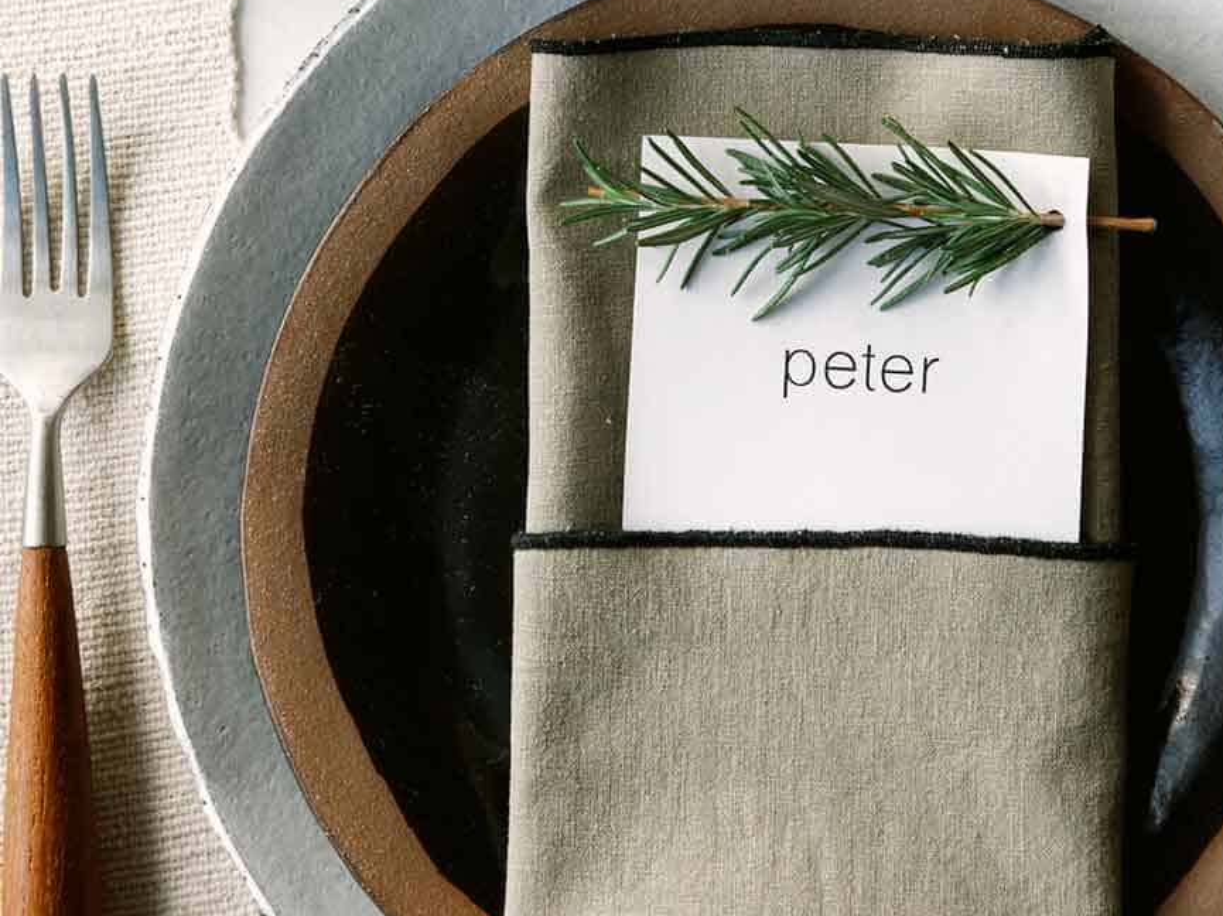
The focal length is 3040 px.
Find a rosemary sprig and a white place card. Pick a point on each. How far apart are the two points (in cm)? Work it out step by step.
Rosemary sprig: pixel (820, 212), depth ≈ 60.7 cm
White place card: pixel (864, 390), depth ≈ 61.3 cm
Gap across the image ≈ 3.7 cm
Depth gap = 61.3 - 60.7 = 0.6 cm
Straight-line distance = √(gap across the image² + depth gap²) = √(3.7² + 0.6²) = 3.7 cm
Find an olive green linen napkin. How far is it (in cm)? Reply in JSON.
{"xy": [808, 645], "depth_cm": 60.5}
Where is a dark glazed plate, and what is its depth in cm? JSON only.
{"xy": [450, 508], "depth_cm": 62.9}
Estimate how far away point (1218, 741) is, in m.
0.617
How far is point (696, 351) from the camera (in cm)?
61.3
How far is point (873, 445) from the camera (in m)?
0.611
